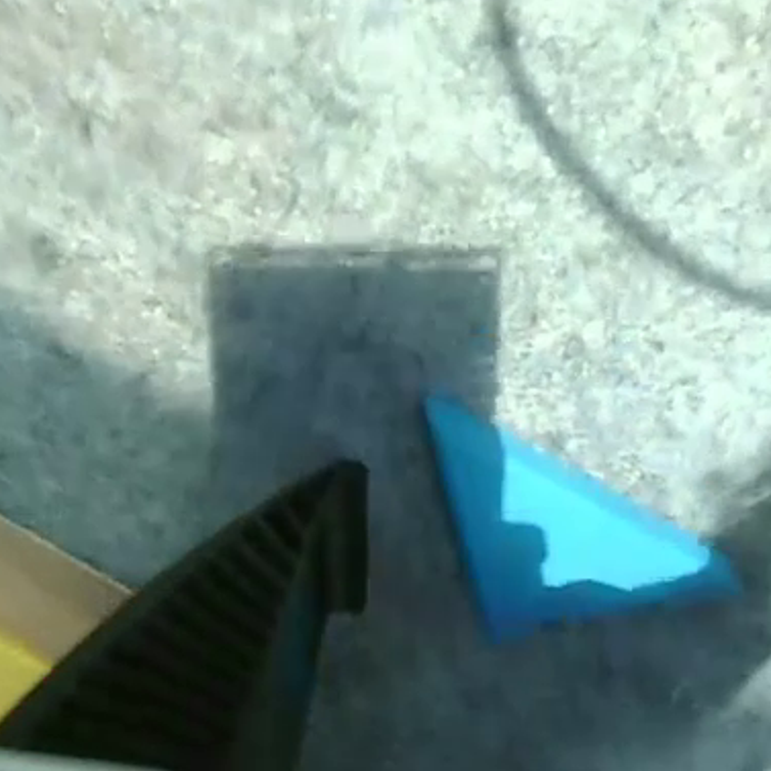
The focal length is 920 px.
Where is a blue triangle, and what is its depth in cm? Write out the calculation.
Position in the image: (559, 547)
Endpoints: (503, 638), (591, 477)
Size in pixels = sqrt((591 - 503)**2 + (638 - 477)**2) = 183 px
True size ~ 2.6 cm
Distance = focal length * true size / size in pixels = 920 * 2.6 / 183 = 13.1 cm
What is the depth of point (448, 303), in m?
0.12
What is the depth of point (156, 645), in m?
0.09
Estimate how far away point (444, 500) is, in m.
0.13
